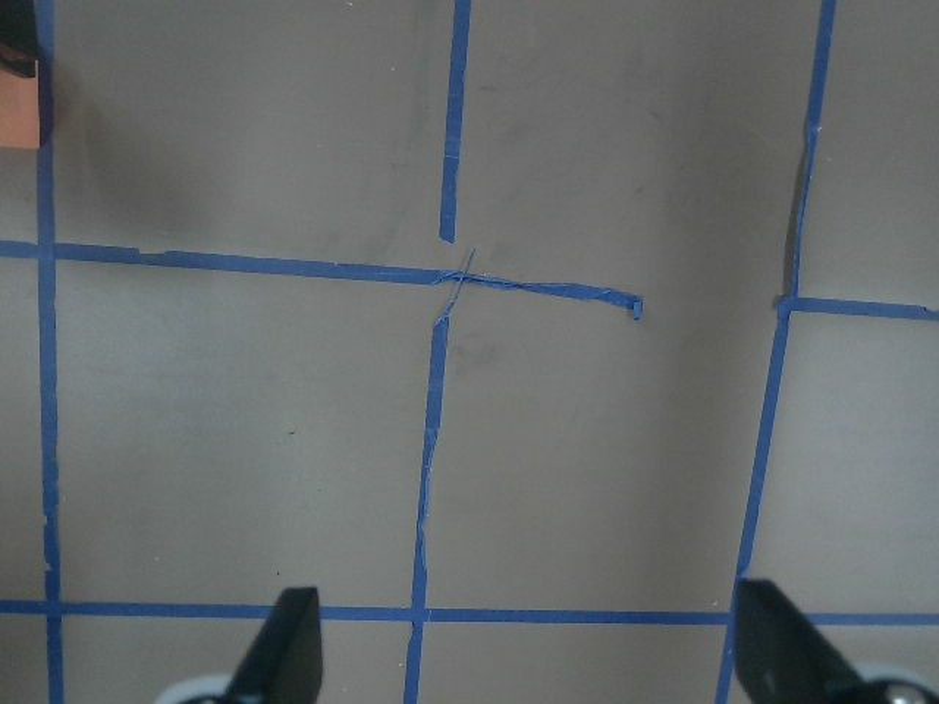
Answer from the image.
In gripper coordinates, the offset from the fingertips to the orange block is 0.270 meters to the left, 0.182 meters up and 0.238 meters forward.
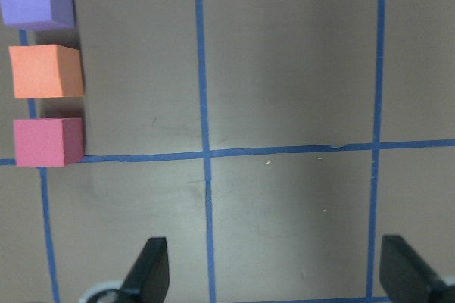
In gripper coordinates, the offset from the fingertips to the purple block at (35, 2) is 0.265 meters to the left, 0.163 meters up and 0.284 meters forward.
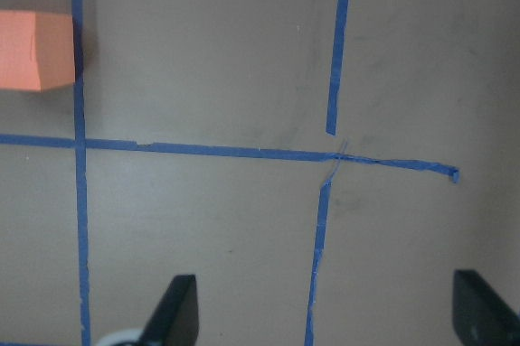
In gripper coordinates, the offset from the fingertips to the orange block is 0.216 meters to the left, 0.103 meters up and 0.184 meters forward.
